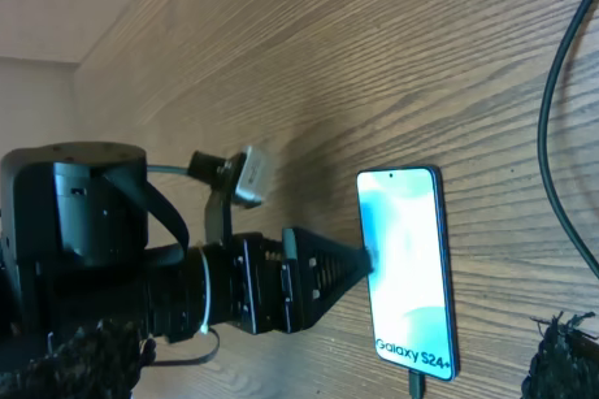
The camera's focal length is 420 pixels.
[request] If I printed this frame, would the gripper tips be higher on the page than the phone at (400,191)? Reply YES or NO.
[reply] NO
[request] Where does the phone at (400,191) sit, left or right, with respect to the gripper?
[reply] Right
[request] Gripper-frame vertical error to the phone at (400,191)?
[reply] Down 5.9 centimetres
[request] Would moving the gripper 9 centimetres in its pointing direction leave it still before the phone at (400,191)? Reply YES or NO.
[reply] YES
